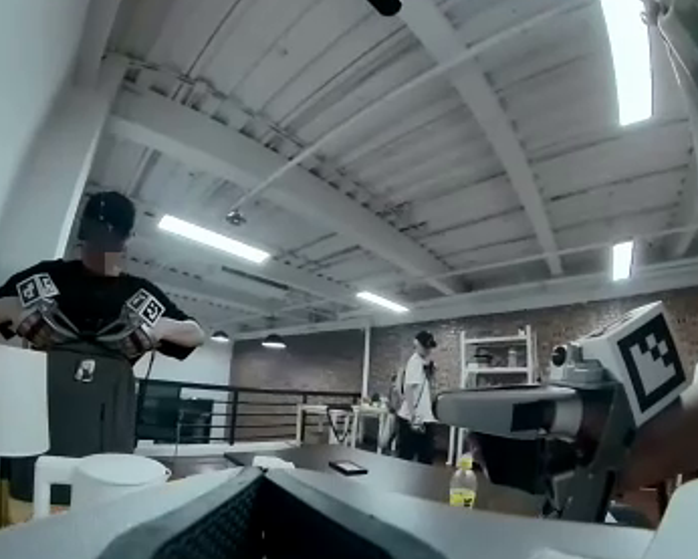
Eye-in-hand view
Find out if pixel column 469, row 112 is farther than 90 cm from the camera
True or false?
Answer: true
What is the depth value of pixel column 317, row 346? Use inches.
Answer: 209 in
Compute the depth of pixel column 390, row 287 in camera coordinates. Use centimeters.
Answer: 520 cm
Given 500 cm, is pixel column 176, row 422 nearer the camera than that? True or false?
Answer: true
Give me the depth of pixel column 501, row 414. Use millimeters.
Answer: 206 mm
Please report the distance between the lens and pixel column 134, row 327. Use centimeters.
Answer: 64 cm
